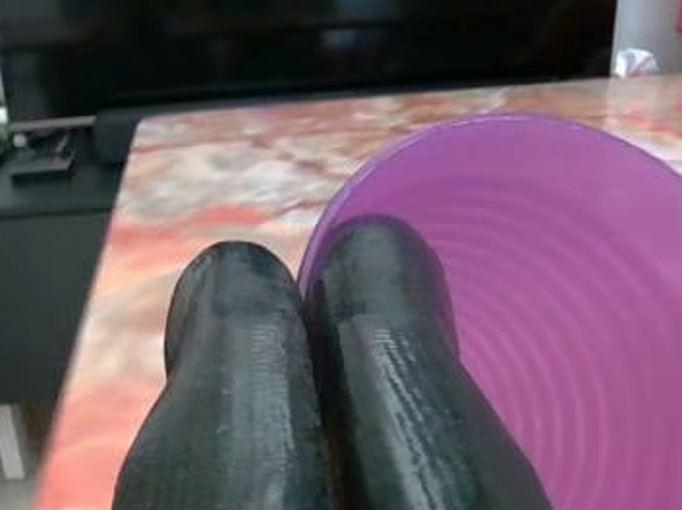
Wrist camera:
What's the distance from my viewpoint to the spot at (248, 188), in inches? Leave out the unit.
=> 25.1
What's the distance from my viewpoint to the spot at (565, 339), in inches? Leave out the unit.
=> 5.7
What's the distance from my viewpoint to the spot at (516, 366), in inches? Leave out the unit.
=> 5.8
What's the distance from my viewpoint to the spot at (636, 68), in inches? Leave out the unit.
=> 54.4
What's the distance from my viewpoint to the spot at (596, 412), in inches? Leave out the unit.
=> 5.6
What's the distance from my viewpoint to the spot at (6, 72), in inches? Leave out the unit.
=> 48.9
